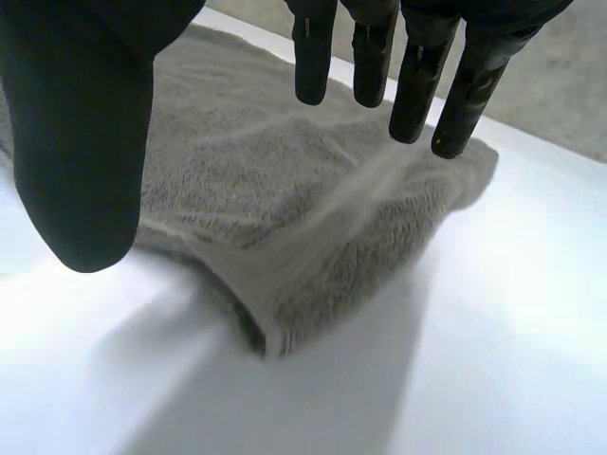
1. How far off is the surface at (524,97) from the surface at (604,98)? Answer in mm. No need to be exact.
As the crow flies, the surface at (604,98) to the surface at (524,97) is 106 mm.
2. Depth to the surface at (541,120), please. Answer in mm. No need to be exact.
The surface at (541,120) is at a depth of 606 mm.
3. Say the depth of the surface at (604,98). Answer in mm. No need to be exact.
The distance from the camera to the surface at (604,98) is 560 mm.
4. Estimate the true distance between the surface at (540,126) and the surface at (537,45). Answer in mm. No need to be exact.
The estimated distance from the surface at (537,45) to the surface at (540,126) is 126 mm.
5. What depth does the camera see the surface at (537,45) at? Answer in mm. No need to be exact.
The photo places the surface at (537,45) at a depth of 567 mm.
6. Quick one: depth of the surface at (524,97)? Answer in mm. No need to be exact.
The range from the camera to the surface at (524,97) is 603 mm.
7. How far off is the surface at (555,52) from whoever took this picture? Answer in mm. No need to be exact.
The range from the camera to the surface at (555,52) is 561 mm.
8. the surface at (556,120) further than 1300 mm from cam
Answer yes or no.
no
